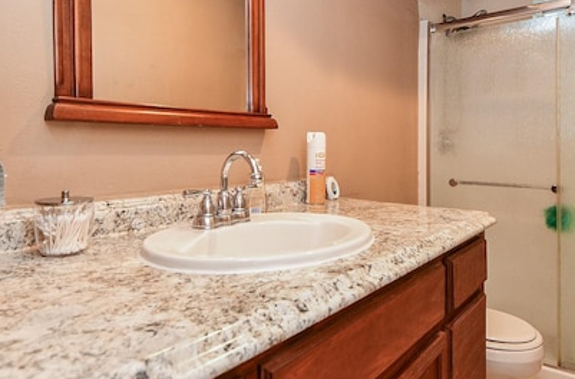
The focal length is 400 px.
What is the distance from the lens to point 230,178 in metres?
1.14

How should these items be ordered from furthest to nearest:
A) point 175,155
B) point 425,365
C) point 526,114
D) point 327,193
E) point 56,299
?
point 526,114 > point 327,193 > point 175,155 > point 425,365 > point 56,299

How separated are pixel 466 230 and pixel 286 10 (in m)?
0.87

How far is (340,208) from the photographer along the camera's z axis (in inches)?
46.7

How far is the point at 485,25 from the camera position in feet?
6.27

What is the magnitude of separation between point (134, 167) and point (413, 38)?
1.66 meters

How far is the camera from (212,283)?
0.56 m

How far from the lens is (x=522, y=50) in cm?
183

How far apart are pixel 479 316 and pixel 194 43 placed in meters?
1.04

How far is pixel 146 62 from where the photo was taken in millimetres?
930

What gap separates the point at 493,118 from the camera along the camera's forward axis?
1948 millimetres

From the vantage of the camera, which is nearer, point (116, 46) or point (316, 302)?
point (316, 302)

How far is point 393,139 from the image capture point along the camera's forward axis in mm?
1890

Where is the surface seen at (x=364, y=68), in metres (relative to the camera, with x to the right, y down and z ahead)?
(0.33, -0.52, 1.66)

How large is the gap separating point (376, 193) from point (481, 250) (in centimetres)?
73

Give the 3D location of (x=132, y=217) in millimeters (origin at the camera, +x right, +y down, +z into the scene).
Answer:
(-327, 56, 887)

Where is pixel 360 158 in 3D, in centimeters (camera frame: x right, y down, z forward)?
(31, -13, 165)

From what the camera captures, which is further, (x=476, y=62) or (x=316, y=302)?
(x=476, y=62)

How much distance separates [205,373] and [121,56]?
735 mm

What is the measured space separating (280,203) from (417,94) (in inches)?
48.8

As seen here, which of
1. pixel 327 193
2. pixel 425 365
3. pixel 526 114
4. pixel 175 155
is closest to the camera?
pixel 425 365

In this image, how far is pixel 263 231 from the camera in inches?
37.3
